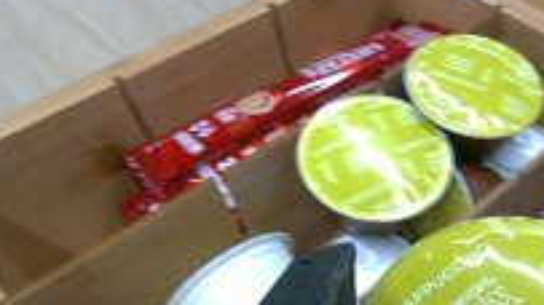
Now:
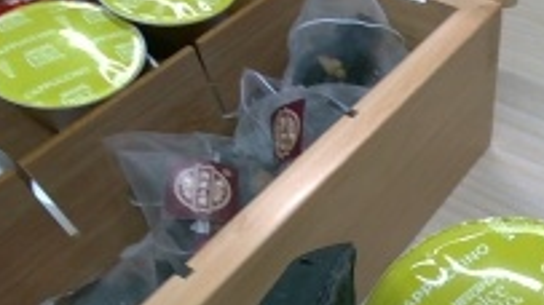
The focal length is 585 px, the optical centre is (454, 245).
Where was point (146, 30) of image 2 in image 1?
[454, 139]
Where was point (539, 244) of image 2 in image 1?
moved
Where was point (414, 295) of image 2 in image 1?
moved
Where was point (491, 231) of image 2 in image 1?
moved
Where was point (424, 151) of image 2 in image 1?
out of view
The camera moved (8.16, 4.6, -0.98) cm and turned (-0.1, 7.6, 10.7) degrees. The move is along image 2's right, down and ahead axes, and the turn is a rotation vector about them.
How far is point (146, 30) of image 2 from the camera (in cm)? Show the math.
Match in image 1: (454, 139)
Lens distortion: small
With the camera's turn undone = (454, 139) rotated by (0.1, -7.6, -10.7) degrees = (356, 146)
Parallax in x = 356 - 146 = 210 px
Pixels from centre = 356 - 454 = -98 px
Depth = (focal length · move right - pixels from centre · move ahead) / parallax = (585 · 8.16 - (-98) · (-0.98)) / 210 = (4773.6 - 96.04) / 210 = 4677.56 / 210 = 22.3 cm
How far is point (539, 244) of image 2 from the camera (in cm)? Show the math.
Match in image 1: it moved, so can't triangulate
Depth by eye ≈ 9.2 cm
